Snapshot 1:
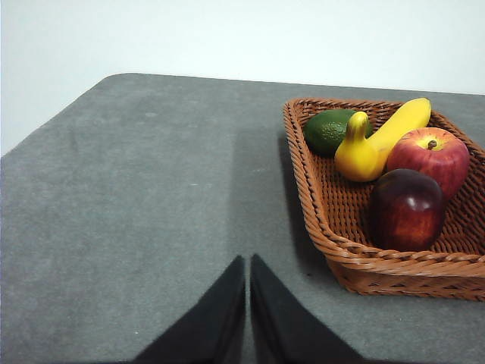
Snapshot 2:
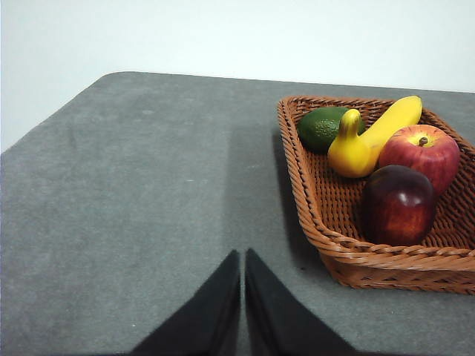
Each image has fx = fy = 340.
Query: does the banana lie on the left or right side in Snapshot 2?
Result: right
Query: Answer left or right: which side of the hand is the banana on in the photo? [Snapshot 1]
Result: right
